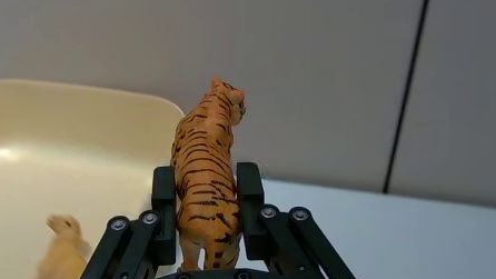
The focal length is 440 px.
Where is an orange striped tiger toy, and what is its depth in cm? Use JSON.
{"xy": [206, 159], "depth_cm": 16.6}
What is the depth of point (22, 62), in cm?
42.5
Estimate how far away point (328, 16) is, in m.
0.32
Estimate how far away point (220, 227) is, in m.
0.15
